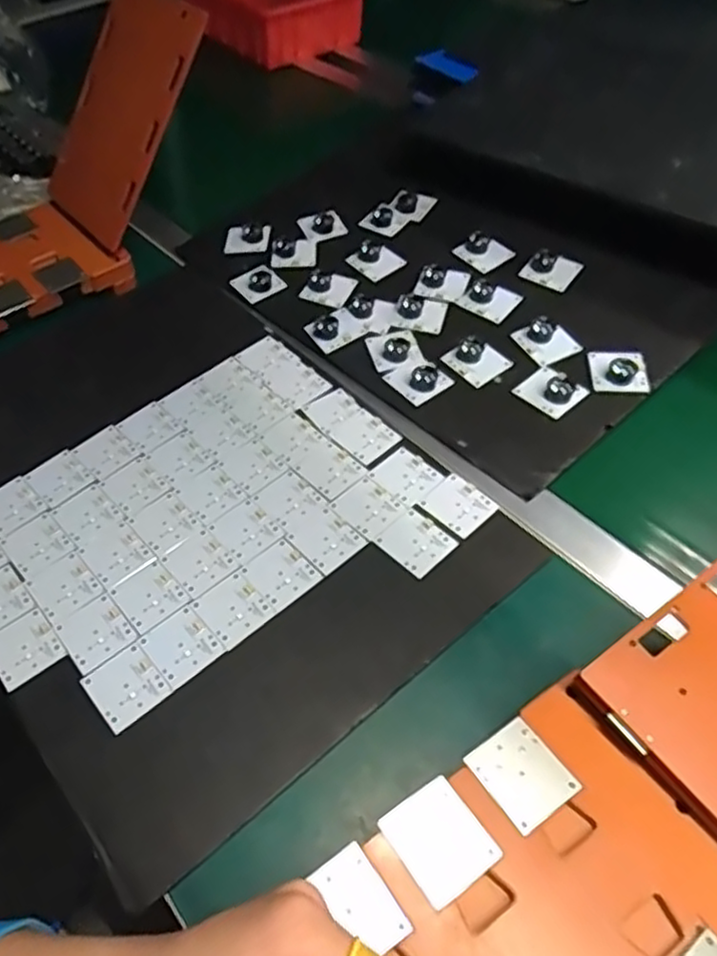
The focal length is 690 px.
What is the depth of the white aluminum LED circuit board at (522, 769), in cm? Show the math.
Edge pixels: (492, 735), (554, 813)
Real span ≈ 5.6 cm
Span in pixels = √((554 − 492)² + (813 − 735)²) = 100 px
Depth = focal length × real span ÷ span in pixels = 690 × 5.6 ÷ 100 = 38.6 cm
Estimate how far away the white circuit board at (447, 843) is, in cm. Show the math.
Edge pixels: (405, 799), (470, 886)
Real span ≈ 5.8 cm
Span in pixels = √((470 − 405)² + (886 − 799)²) = 109 px
Depth = focal length × real span ÷ span in pixels = 690 × 5.8 ÷ 109 = 36.7 cm
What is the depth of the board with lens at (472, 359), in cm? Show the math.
Edge pixels: (456, 345), (498, 378)
Real span ≈ 4.9 cm
Span in pixels = √((498 − 456)² + (378 − 345)²) = 53 px
Depth = focal length × real span ÷ span in pixels = 690 × 4.9 ÷ 53 = 63.8 cm
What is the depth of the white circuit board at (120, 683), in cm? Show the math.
Edge pixels: (96, 708), (156, 667)
Real span ≈ 4.9 cm
Span in pixels = √((156 − 96)² + (708 − 667)²) = 73 px
Depth = focal length × real span ÷ span in pixels = 690 × 4.9 ÷ 73 = 46.3 cm
